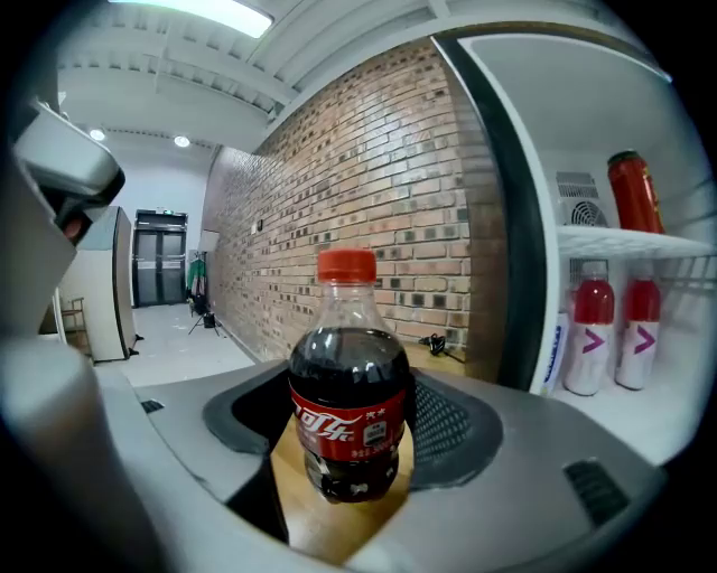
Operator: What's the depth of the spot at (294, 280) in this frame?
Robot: approx. 41.7 in
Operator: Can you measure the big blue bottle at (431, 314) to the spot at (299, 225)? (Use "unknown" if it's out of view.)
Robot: unknown
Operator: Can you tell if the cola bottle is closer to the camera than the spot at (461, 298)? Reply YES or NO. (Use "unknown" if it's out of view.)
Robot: YES
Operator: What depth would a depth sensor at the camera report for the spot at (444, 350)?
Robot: approx. 17.0 in
